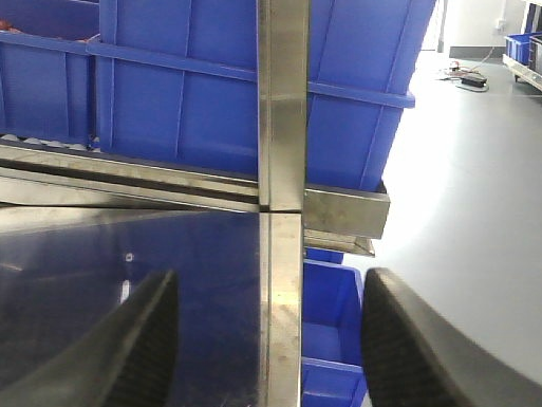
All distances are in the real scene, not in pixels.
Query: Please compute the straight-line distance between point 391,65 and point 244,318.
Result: 16.5 in
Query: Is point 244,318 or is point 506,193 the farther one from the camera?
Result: point 506,193
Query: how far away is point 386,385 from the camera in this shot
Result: 4.1 in
